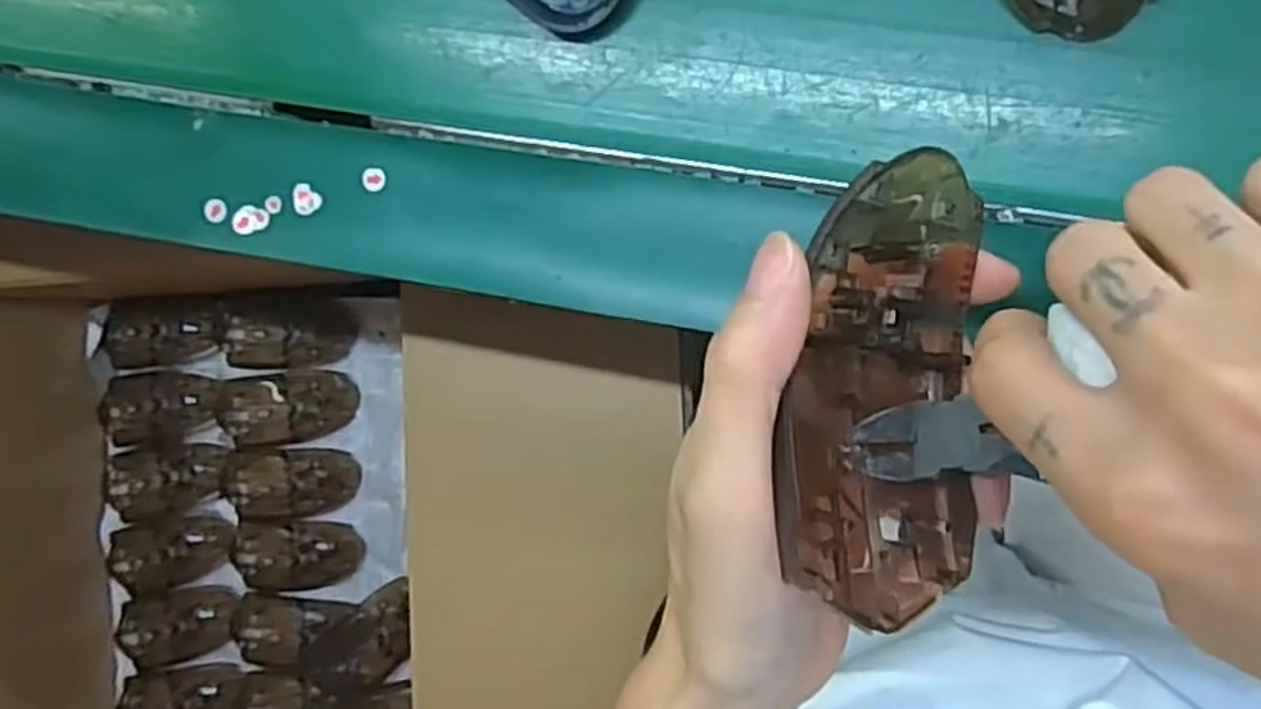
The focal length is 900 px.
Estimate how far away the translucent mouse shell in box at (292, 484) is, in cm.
75.6
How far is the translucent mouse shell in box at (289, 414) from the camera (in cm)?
76.2
